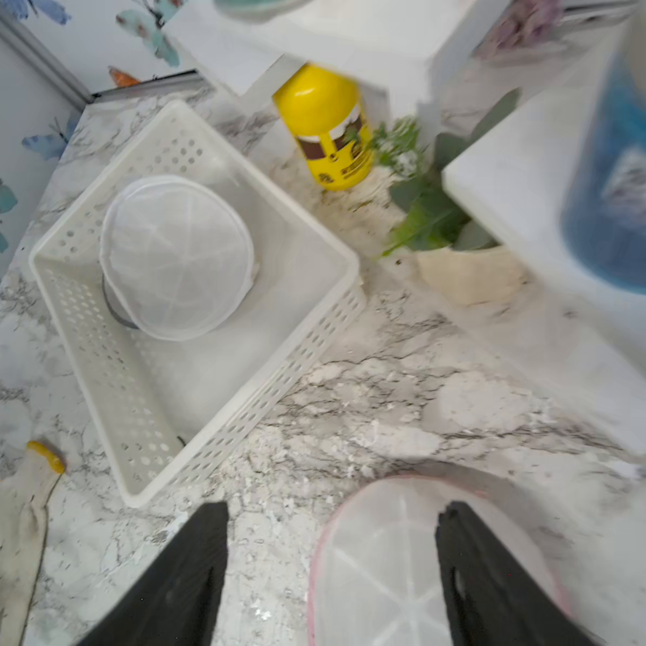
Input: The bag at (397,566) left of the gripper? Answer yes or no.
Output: no
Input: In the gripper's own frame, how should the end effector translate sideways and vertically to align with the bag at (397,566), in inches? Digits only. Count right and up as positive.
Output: [1.7, -4.9]
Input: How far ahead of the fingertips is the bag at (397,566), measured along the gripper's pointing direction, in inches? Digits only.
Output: 2.6
